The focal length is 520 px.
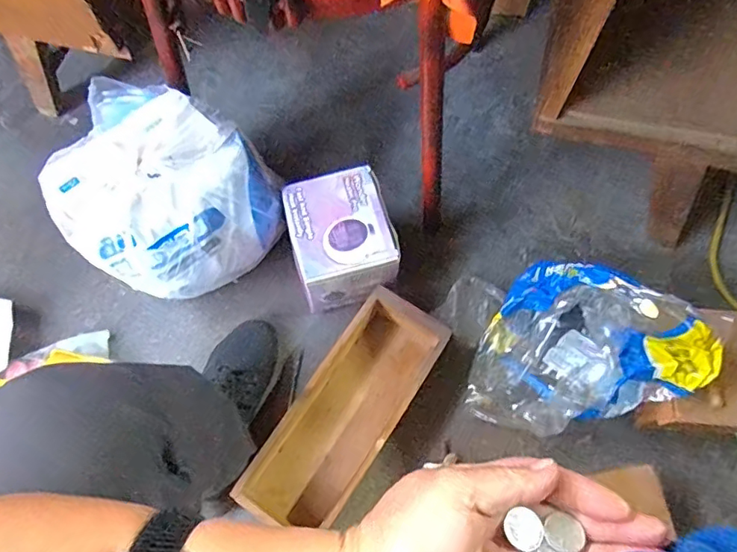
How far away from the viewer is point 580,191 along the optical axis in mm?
804

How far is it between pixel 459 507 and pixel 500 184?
0.653 meters

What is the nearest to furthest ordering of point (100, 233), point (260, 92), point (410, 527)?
point (410, 527) → point (100, 233) → point (260, 92)

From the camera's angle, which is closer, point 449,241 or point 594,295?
point 594,295

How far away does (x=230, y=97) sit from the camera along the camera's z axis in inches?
33.92

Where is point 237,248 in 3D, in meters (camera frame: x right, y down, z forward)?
(-0.171, -0.035, 0.667)

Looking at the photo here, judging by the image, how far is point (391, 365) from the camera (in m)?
0.697

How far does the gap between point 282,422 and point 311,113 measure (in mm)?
521

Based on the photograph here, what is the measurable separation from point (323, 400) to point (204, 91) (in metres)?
0.554

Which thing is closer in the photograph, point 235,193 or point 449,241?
point 235,193

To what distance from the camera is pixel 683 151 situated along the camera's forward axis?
2.062ft

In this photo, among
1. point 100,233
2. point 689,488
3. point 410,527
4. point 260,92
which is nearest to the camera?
point 410,527

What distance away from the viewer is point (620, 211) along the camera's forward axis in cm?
80.1

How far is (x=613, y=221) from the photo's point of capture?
79.7 cm

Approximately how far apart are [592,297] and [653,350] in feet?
0.282

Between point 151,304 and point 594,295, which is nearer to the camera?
point 594,295

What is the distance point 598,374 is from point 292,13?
1.588 ft

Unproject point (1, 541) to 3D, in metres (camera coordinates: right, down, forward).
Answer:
(-0.143, 0.103, 0.197)

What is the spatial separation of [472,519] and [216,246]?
50.0 cm

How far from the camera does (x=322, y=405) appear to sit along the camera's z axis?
2.231 feet

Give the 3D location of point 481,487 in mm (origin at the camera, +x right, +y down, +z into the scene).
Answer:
(50, 93, 231)

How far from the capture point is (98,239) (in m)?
0.577

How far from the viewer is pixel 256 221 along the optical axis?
65.8 centimetres
